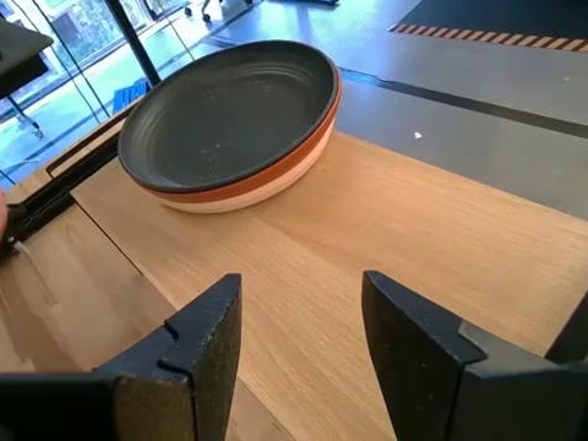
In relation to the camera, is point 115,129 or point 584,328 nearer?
point 584,328

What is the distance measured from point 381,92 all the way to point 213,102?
187.1 centimetres

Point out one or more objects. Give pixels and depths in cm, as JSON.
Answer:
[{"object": "charcoal plate", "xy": [226, 116], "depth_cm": 37.0}, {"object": "shelf board", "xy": [380, 233], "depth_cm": 26.7}]

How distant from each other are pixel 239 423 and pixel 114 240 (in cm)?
19.6

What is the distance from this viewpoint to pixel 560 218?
0.793 ft

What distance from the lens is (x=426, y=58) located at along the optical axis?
2.191m

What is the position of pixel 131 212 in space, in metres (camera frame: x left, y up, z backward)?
(0.145, 0.007, -0.345)

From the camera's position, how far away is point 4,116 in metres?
2.910

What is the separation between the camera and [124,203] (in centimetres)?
35.7

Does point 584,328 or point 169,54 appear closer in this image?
point 584,328

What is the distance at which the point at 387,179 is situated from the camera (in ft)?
0.975

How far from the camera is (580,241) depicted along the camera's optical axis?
0.229 m

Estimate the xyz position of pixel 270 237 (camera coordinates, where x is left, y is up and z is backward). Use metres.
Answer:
(0.018, -0.012, -0.287)

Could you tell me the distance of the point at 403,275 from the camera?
0.242m

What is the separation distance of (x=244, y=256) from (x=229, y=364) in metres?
0.197

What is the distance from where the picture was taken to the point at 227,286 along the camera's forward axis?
0.095 metres

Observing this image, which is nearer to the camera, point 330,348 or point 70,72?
point 330,348

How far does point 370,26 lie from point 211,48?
3.914ft
